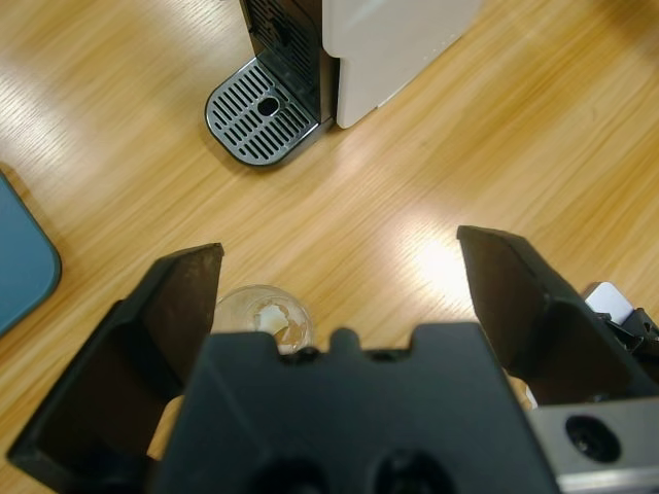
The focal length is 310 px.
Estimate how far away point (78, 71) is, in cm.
28.4
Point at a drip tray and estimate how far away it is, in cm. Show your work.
Location: (254, 117)
Edge pixels: (223, 83), (288, 153)
Size in the image = √((288 - 223)² + (153 - 83)²) = 96 px
Real size ≈ 8.2 cm
Distance from the camera = focal length · real size / size in the image = 310 · 8.2 / 96 = 26.5 cm
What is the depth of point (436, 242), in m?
0.289
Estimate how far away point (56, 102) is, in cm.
28.0
